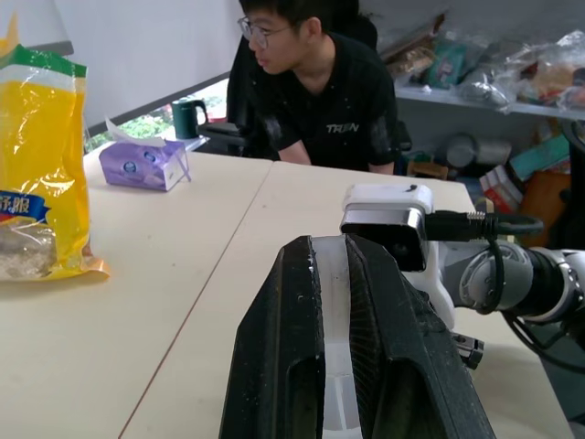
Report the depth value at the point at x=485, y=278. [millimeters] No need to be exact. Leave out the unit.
281
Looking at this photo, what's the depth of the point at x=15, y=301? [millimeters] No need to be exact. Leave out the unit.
414
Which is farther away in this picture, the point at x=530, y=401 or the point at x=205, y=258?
point at x=205, y=258
